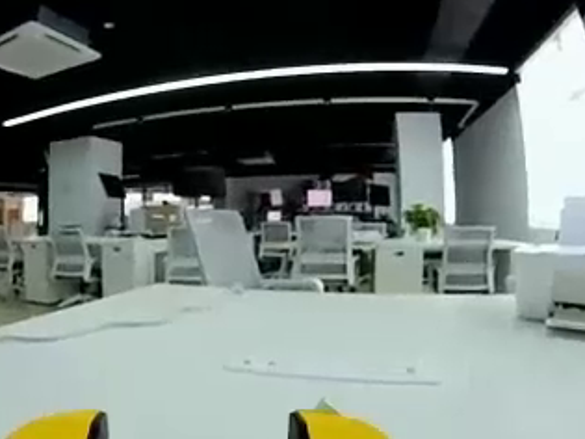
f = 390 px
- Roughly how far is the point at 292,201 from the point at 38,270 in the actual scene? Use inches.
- Roughly 133.1 inches.
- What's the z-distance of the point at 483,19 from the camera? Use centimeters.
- The depth is 305.8 centimeters.
